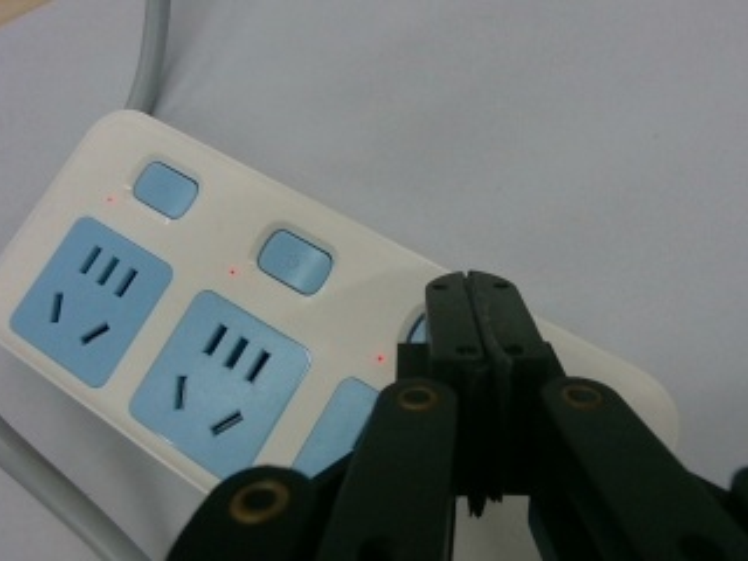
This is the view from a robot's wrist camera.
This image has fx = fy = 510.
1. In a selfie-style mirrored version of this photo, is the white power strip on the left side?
no
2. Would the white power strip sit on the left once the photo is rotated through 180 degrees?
no
